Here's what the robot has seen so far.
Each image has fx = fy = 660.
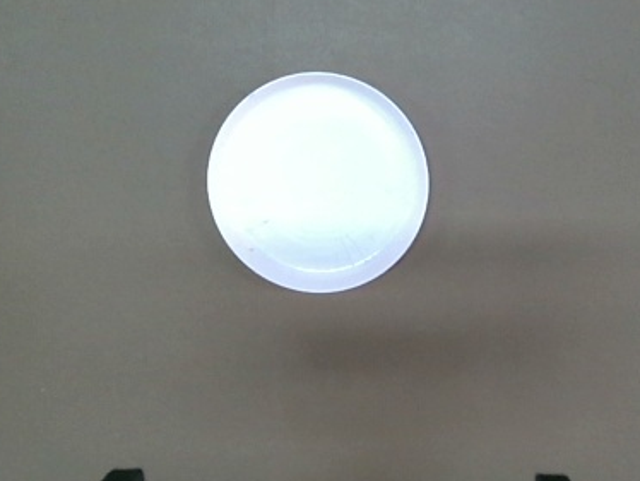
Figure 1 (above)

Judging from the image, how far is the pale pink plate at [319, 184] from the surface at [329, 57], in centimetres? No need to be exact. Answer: 11 cm
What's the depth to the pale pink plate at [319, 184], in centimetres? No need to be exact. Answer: 57 cm
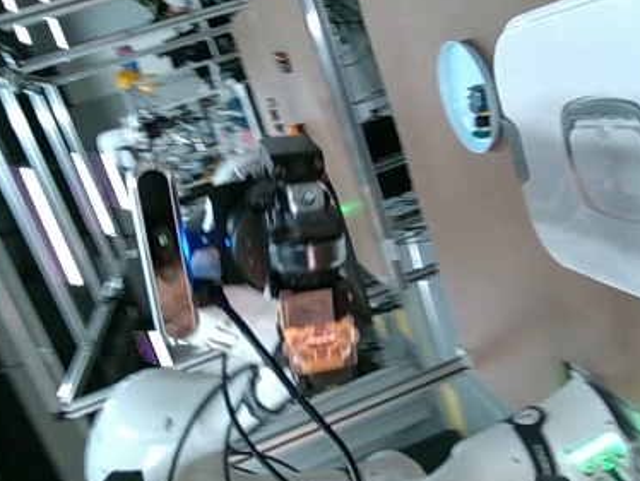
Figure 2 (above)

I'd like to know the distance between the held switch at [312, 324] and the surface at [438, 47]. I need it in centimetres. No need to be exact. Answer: 88 cm
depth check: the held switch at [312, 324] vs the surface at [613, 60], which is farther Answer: the surface at [613, 60]
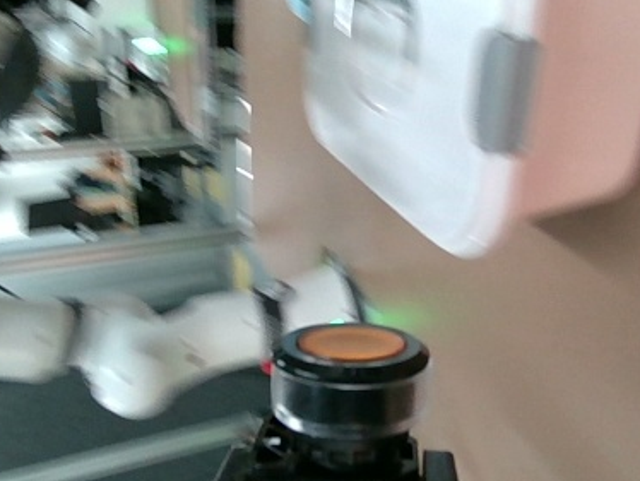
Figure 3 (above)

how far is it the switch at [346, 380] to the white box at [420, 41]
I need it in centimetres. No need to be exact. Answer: 33 cm
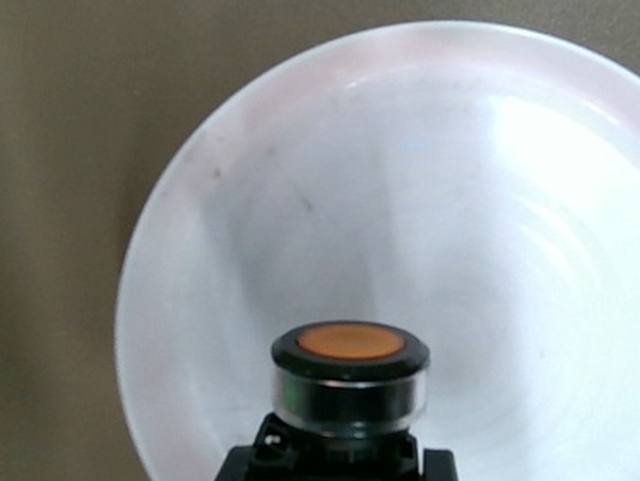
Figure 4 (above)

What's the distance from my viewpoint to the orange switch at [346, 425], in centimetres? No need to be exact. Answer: 13 cm
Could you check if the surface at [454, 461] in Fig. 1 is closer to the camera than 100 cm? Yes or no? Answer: yes
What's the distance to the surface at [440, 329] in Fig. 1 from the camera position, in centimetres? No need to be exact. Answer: 59 cm
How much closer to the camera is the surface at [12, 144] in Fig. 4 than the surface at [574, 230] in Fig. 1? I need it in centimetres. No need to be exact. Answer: 35 cm
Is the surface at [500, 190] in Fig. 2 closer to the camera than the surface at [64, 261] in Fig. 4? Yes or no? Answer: no
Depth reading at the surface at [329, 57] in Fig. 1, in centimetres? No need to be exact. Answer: 55 cm
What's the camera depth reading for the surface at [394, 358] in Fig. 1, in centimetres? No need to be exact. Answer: 60 cm
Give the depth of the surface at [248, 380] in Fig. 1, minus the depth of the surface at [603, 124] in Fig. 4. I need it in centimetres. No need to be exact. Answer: 44 cm
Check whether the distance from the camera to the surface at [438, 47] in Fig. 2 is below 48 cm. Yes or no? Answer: no
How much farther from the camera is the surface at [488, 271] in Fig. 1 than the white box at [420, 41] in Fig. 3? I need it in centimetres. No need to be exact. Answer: 15 cm
